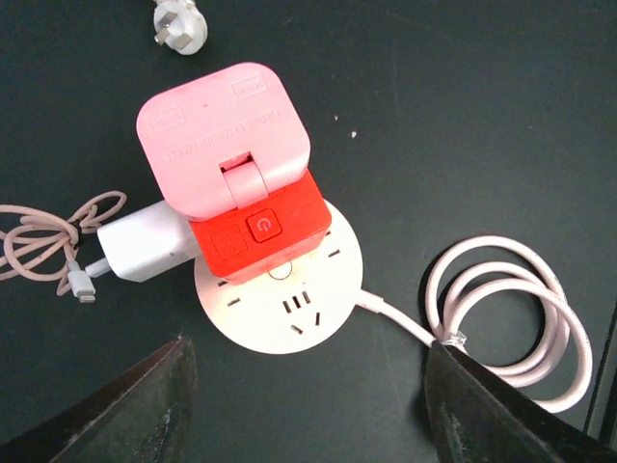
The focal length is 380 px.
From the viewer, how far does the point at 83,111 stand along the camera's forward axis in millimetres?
257

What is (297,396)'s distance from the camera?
0.242 m

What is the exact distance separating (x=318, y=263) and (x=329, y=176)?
7.1 cm

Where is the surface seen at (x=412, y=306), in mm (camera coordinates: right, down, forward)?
(70, 49, 258)

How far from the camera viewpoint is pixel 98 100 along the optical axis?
0.259 meters

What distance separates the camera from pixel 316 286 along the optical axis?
22.5 cm

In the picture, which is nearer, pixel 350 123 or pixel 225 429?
pixel 225 429

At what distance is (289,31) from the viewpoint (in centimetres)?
28.0

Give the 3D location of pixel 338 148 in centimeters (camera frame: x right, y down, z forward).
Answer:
(2.1, -6.1, 27.0)

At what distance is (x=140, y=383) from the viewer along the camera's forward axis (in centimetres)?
7.1

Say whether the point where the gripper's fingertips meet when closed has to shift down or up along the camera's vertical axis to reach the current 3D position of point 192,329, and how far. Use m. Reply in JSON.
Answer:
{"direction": "down", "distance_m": 0.028}

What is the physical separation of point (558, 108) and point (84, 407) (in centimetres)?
34.9

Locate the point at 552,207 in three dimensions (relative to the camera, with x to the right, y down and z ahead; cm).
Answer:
(18.1, -2.0, 27.8)

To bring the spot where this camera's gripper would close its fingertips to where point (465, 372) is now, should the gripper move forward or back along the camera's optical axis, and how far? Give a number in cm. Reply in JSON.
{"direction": "back", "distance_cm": 2.0}

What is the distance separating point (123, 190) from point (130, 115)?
0.176ft

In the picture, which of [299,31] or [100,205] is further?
[299,31]

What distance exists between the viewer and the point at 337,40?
28.2cm

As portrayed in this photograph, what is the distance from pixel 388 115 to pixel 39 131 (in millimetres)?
243

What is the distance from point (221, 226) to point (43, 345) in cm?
16.2

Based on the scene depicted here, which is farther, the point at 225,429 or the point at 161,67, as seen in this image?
the point at 161,67

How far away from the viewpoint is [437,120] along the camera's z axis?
28.0 centimetres

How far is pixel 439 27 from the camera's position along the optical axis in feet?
0.958

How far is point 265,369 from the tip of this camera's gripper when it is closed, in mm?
160

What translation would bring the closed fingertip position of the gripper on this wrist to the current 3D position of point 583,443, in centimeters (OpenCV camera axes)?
(4.0, -0.2, -4.1)

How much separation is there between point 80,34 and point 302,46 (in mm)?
158
